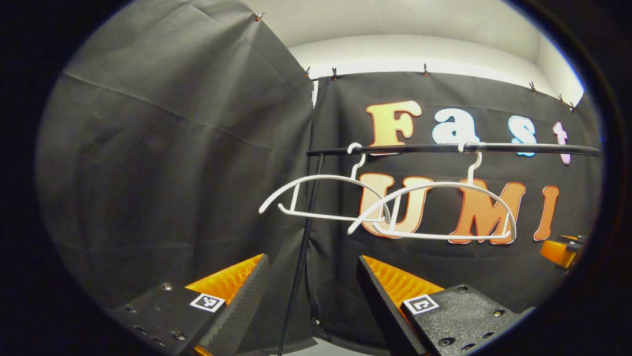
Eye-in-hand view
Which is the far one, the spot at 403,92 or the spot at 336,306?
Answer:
The spot at 403,92
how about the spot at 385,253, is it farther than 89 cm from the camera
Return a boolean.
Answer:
False
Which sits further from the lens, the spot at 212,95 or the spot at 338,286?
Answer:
The spot at 338,286
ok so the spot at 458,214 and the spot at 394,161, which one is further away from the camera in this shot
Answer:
The spot at 394,161
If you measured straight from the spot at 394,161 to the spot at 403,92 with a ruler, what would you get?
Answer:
36.3 cm
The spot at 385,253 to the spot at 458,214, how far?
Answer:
24.8 cm
